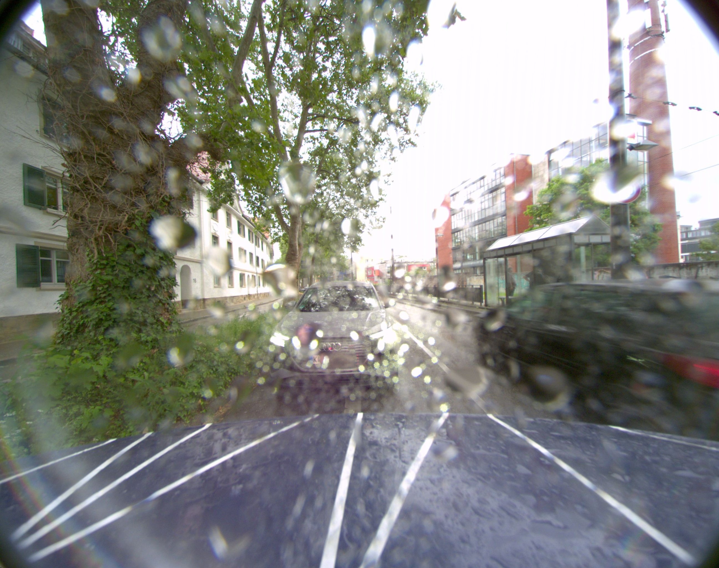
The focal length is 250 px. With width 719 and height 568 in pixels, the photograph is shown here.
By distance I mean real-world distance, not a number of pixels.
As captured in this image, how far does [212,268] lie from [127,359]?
2121 cm

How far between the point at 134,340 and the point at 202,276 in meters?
19.7

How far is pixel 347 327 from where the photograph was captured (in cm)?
365

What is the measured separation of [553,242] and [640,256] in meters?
23.2

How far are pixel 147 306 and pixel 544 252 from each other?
10.7 meters

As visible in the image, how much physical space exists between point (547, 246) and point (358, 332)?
8182 mm

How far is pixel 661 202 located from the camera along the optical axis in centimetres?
2819

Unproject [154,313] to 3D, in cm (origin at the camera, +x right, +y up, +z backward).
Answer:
(-267, -34, -327)

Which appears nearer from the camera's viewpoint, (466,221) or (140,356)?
(140,356)

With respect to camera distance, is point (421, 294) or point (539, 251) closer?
point (539, 251)

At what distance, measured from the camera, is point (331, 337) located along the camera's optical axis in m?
3.34

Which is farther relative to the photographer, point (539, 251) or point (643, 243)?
point (643, 243)

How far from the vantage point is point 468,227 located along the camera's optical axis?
136ft

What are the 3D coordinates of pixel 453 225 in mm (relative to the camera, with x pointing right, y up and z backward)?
(16847, 11122, -45874)

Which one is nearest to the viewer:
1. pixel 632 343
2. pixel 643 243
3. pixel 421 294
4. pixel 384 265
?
pixel 632 343

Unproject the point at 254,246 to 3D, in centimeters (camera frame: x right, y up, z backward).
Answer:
(-1476, 560, -3492)

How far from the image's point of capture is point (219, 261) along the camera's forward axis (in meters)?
22.6

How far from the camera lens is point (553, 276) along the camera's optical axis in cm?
828

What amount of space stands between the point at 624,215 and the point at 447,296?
1933 cm

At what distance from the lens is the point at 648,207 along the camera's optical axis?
2690cm

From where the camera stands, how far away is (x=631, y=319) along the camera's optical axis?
7.50 feet

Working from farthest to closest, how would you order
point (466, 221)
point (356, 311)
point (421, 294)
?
point (466, 221) → point (421, 294) → point (356, 311)

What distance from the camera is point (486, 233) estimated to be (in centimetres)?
3748
